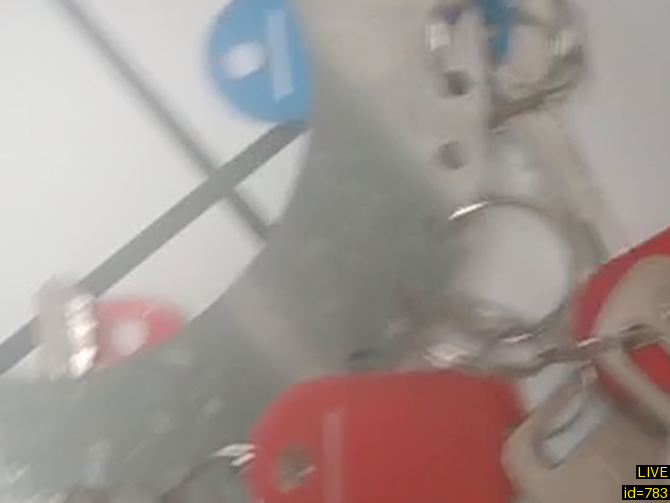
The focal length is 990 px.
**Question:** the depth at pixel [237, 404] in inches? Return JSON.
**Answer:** {"estimate_in": 5.7}

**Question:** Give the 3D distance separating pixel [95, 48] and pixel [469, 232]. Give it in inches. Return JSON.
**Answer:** {"estimate_in": 2.6}

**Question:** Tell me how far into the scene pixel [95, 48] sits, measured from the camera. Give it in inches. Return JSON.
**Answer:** {"estimate_in": 6.4}

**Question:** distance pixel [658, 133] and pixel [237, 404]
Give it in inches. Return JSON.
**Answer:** {"estimate_in": 3.1}

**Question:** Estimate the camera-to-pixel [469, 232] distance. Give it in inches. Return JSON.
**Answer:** {"estimate_in": 6.1}

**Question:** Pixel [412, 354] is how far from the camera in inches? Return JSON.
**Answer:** {"estimate_in": 5.7}

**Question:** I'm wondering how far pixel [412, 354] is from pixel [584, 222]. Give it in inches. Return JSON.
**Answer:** {"estimate_in": 1.4}

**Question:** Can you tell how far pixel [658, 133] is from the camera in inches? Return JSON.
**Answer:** {"estimate_in": 6.3}

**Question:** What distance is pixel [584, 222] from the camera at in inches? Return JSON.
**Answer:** {"estimate_in": 6.1}

